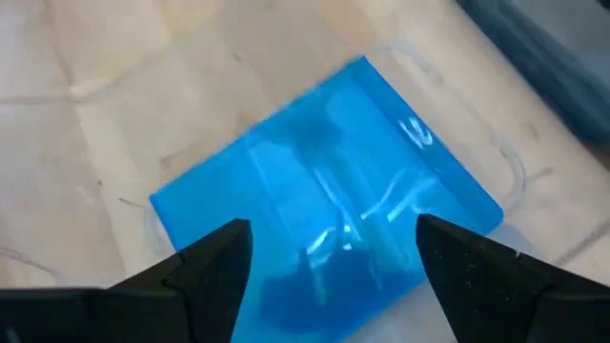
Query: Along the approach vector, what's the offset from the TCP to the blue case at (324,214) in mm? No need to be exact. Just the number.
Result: 77
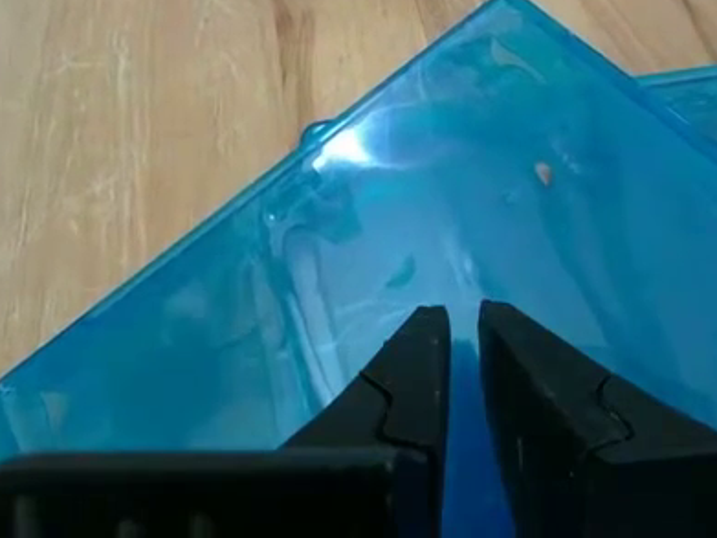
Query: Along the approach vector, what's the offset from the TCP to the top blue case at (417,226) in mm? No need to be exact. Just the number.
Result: 26
